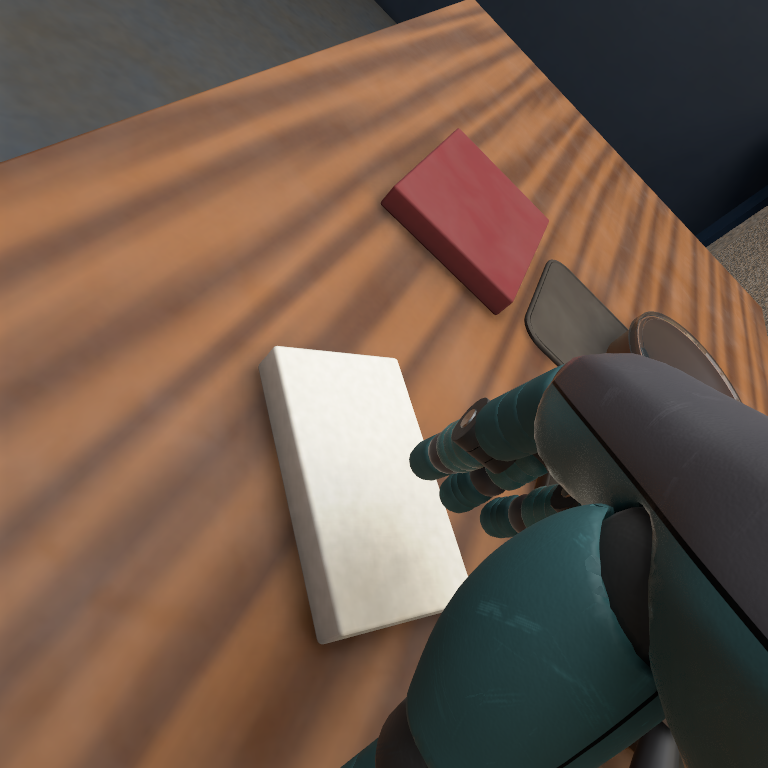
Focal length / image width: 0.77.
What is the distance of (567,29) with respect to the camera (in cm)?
266.1

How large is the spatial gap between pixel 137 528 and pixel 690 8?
308.3 centimetres

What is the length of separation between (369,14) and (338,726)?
314.6 cm

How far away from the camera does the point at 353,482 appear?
0.796ft

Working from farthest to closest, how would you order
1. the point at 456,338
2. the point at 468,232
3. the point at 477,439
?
the point at 468,232
the point at 456,338
the point at 477,439

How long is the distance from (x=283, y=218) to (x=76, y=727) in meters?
0.250

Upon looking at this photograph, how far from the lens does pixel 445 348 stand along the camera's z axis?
14.09 inches

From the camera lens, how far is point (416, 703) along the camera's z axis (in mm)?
90

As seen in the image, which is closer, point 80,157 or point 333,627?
point 333,627

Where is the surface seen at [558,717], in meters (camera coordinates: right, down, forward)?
(0.022, 0.042, 0.075)

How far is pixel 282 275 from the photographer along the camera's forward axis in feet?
1.003

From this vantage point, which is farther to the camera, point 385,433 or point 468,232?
point 468,232

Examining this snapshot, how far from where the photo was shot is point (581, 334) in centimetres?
46.9

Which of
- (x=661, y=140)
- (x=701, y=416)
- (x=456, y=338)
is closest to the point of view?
(x=701, y=416)

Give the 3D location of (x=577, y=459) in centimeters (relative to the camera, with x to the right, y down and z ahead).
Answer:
(3.3, 1.3, 10.1)

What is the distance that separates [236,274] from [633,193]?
65.5 centimetres

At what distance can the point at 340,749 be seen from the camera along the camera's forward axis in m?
0.205

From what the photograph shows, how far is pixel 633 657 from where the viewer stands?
0.072 m

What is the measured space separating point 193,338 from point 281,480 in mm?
71

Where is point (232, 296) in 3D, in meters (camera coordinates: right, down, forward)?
(-0.071, -0.041, 0.279)

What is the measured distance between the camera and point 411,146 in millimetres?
464

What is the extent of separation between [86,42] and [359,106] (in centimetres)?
149.4
